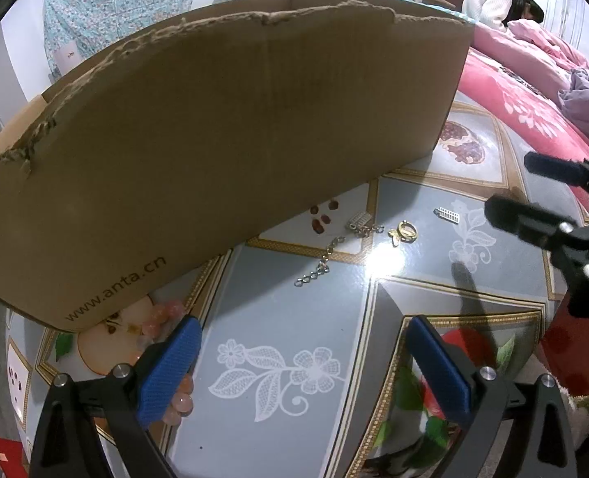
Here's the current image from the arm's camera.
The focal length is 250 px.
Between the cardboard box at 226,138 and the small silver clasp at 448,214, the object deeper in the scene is the small silver clasp.
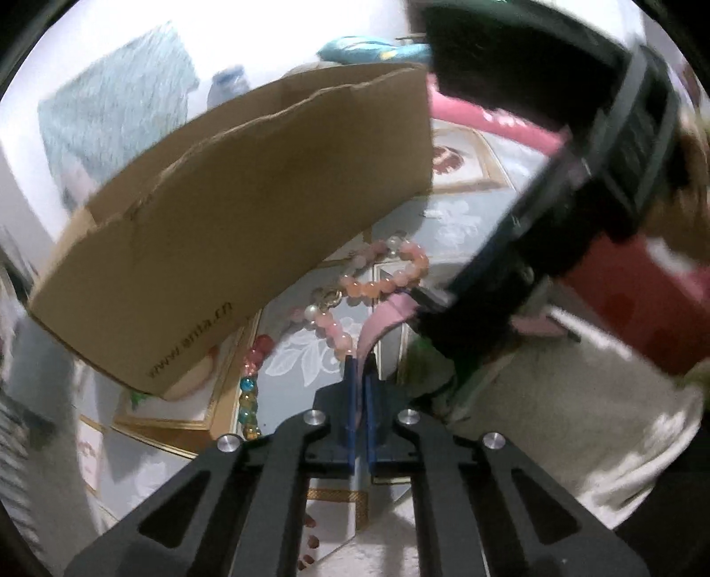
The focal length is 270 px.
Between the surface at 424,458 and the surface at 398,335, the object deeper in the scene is the surface at 398,335.
